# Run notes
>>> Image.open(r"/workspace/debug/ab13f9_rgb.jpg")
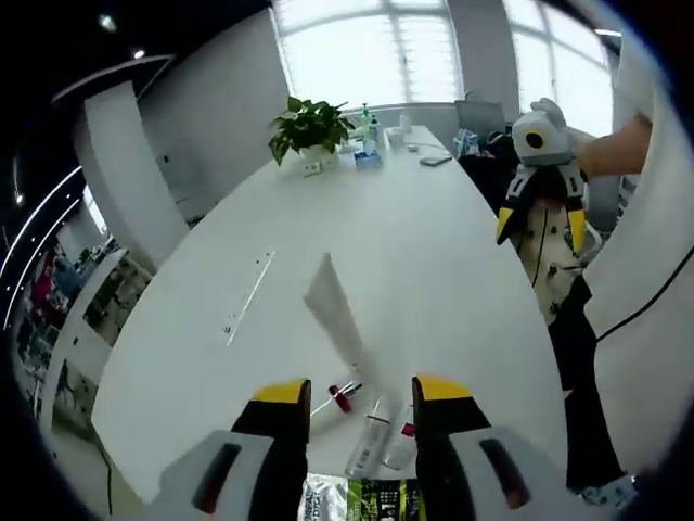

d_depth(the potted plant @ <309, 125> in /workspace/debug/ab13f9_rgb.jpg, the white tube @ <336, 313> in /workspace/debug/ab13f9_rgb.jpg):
55 cm
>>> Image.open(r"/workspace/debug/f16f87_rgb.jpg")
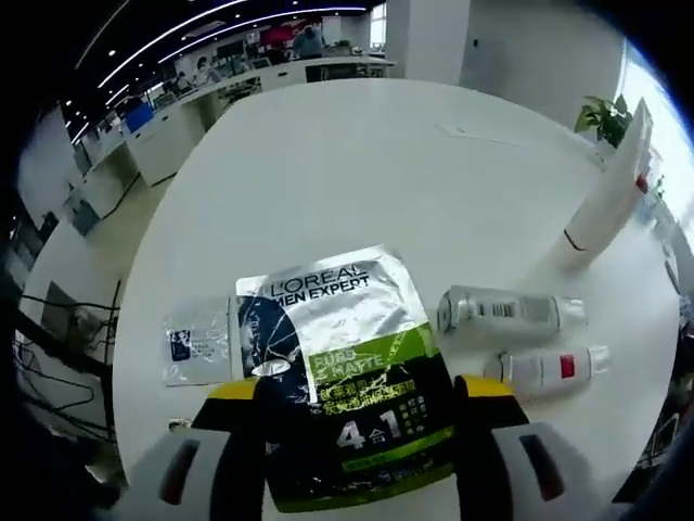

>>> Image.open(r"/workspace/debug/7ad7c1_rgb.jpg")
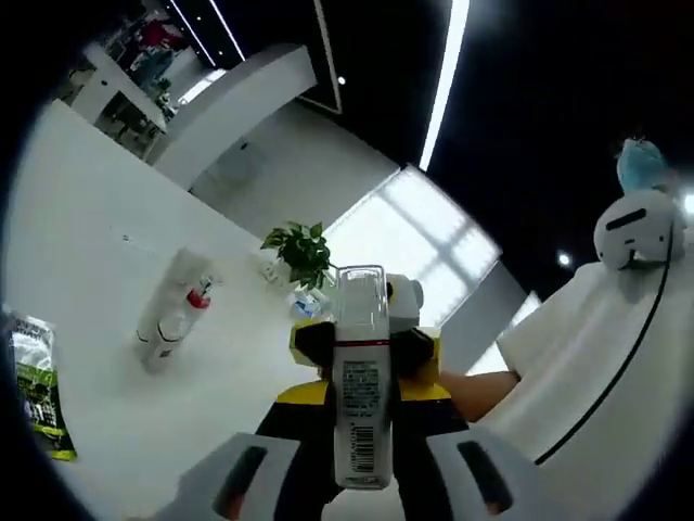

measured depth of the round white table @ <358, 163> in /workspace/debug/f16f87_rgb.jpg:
23 cm
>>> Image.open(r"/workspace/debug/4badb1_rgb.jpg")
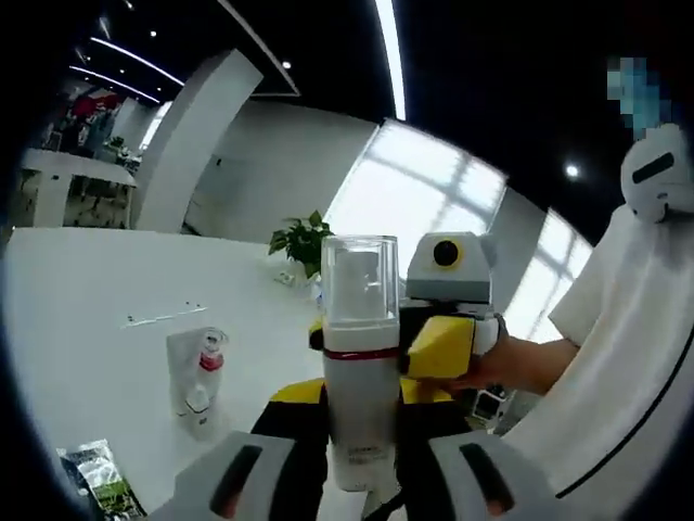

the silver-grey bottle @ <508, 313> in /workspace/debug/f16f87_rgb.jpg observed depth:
11 cm
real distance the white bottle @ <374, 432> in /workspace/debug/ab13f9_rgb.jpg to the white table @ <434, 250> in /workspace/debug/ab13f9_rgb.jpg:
36 cm
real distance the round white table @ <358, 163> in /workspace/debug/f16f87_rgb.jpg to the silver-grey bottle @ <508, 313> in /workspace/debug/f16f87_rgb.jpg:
21 cm
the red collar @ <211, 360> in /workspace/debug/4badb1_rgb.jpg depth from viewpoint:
25 cm
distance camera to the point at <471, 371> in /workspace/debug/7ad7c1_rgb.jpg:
234 cm
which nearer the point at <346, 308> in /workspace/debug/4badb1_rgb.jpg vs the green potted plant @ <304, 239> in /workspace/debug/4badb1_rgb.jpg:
the point at <346, 308> in /workspace/debug/4badb1_rgb.jpg
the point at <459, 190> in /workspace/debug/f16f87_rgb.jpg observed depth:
21 cm
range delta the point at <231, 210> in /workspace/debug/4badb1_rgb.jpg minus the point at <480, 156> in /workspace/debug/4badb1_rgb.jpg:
51 cm
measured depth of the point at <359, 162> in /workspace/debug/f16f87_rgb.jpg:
24 cm
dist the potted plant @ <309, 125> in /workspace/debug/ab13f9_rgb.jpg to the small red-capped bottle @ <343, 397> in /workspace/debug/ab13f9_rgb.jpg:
93 cm
